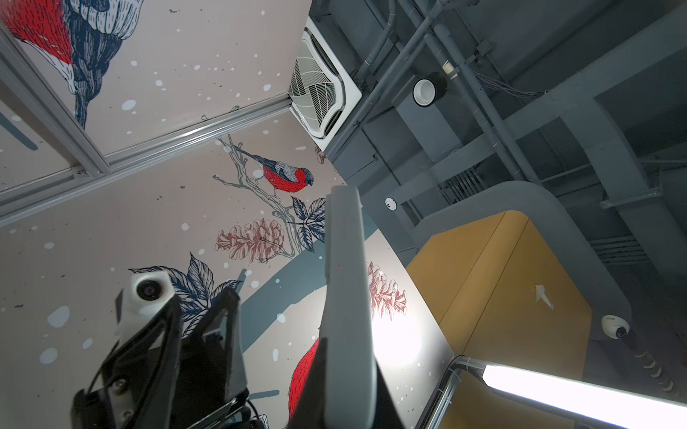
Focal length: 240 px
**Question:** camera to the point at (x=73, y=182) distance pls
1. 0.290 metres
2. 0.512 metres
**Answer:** 2. 0.512 metres

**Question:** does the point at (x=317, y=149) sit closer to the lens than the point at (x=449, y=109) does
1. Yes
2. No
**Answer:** 1. Yes

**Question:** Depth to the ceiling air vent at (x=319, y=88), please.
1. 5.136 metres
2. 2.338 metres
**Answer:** 2. 2.338 metres

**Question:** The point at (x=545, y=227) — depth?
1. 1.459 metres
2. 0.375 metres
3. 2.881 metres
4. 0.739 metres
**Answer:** 1. 1.459 metres

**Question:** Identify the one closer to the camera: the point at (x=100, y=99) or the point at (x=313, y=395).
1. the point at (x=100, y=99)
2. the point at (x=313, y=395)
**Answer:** 2. the point at (x=313, y=395)

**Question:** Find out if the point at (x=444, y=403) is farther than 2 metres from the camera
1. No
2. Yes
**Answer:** 1. No

